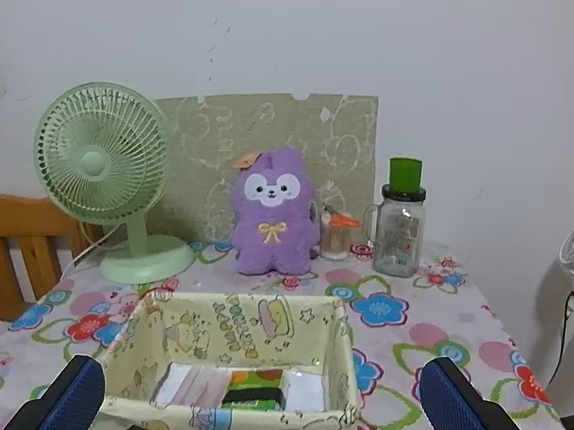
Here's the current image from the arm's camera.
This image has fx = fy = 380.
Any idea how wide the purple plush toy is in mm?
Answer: 125 millimeters.
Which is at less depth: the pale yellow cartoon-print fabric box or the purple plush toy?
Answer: The pale yellow cartoon-print fabric box.
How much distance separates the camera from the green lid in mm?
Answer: 539 millimeters.
